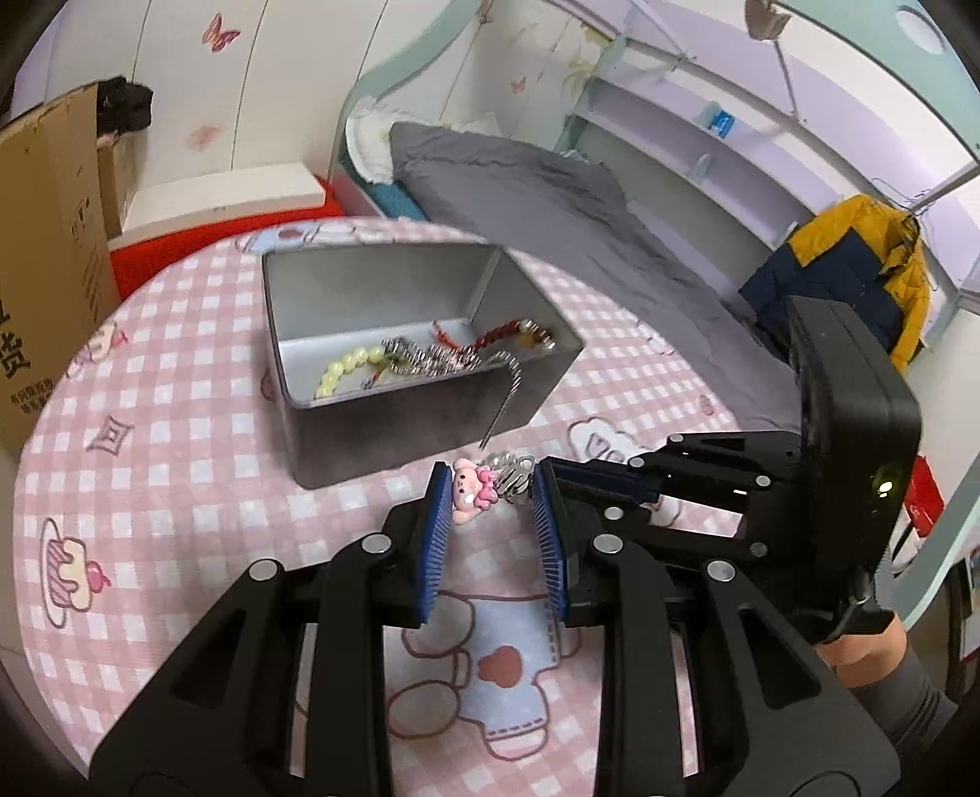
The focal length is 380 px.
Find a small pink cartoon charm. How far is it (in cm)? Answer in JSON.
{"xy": [474, 493], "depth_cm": 12.4}
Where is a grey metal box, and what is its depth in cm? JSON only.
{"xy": [331, 300], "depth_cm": 19.2}
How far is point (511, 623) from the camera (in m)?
0.145
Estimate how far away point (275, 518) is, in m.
0.137
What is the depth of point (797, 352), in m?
0.107
